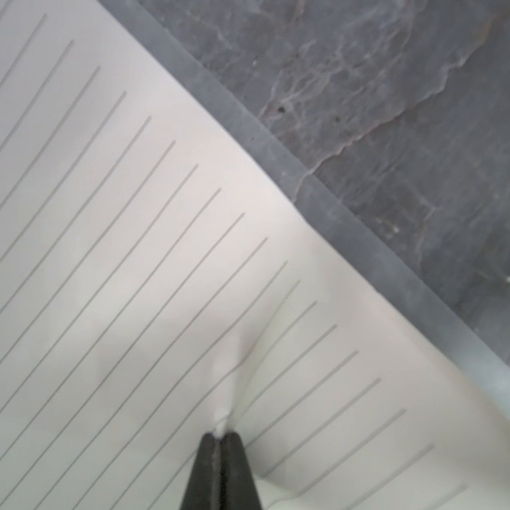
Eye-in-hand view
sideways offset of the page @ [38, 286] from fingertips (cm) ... 5.0 to the left
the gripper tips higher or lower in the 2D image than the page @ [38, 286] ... lower
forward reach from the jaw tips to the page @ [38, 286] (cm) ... 1.6
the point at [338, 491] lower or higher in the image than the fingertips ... lower
